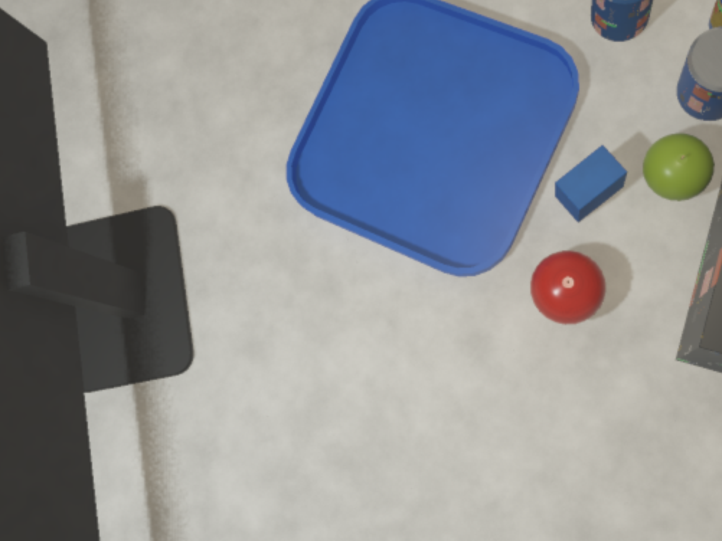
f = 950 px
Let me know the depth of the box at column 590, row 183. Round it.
approximately 105 cm
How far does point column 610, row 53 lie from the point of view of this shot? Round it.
approximately 114 cm
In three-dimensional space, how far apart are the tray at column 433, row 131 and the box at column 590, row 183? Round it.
approximately 22 cm
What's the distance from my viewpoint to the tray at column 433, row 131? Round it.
approximately 117 cm
